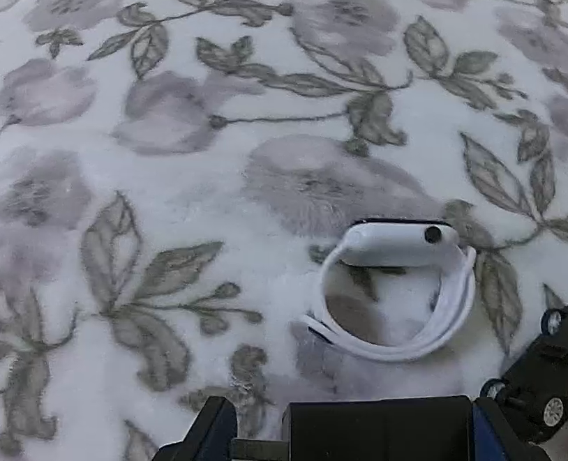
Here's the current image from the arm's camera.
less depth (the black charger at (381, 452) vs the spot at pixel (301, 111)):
black charger at (381, 452)
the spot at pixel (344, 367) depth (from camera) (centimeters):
14
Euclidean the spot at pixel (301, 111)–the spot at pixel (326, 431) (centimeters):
14
